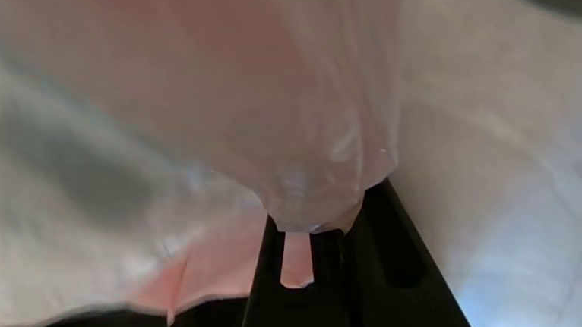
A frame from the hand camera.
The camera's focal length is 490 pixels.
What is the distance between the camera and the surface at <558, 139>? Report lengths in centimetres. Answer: about 44.4 cm
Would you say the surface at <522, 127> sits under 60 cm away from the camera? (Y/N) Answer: Y
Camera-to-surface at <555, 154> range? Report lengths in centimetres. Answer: about 45.8 cm
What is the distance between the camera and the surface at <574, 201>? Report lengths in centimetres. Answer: about 50.4 cm
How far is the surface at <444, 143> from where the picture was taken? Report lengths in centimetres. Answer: about 47.0 cm
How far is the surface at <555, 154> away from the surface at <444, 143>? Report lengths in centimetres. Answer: about 10.2 cm
